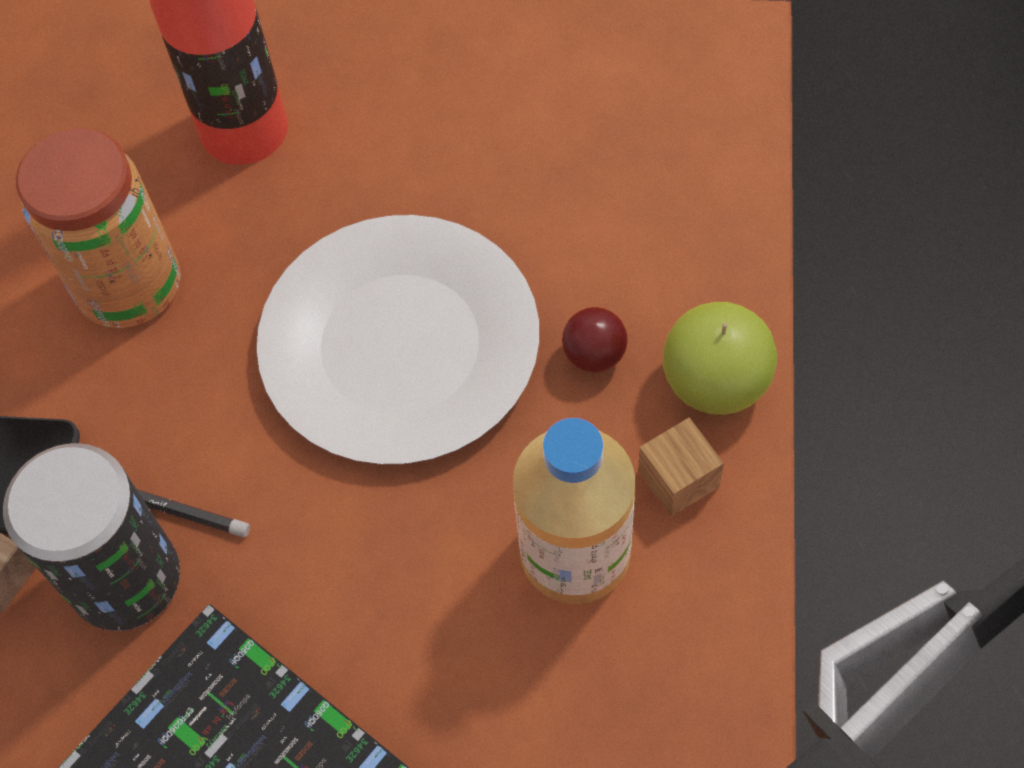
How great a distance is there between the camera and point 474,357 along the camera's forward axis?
97.3cm

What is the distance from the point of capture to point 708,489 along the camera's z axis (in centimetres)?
92.2

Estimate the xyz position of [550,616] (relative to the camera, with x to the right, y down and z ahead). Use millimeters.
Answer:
(22, 133, 899)

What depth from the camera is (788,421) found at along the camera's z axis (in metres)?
0.948

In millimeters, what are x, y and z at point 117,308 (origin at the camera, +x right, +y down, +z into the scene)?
(-243, -47, 970)

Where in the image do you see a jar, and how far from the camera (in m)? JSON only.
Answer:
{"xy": [98, 227], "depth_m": 0.900}

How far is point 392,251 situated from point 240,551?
21.6cm

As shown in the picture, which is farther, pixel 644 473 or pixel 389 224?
pixel 389 224

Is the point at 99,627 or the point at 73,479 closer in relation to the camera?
the point at 73,479

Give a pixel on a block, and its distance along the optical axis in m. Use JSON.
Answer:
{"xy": [680, 466], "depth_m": 0.900}

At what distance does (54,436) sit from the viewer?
95.6 cm

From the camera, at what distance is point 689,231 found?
3.321 ft

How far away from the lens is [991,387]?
6.000 feet

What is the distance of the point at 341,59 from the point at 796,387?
0.906 m

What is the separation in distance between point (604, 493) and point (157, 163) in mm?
432

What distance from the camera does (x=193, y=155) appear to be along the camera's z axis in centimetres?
105.7

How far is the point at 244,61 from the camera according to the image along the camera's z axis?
96.8cm

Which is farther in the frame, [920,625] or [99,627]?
[99,627]

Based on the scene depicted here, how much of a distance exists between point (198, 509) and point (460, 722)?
0.664 feet
